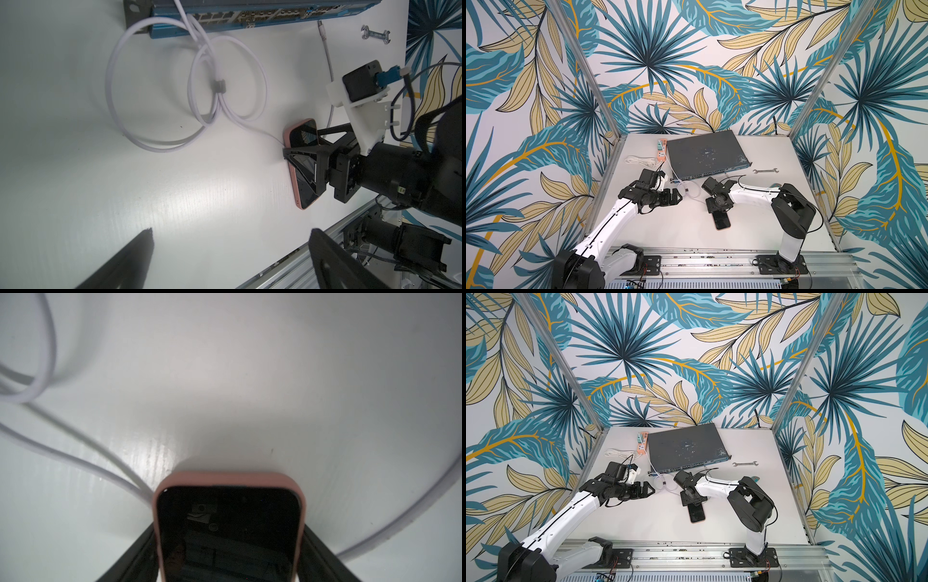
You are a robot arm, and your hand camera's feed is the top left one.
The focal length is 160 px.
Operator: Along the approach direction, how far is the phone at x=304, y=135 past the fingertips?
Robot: 7.7 inches.
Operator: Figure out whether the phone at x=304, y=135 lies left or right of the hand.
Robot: The answer is right.
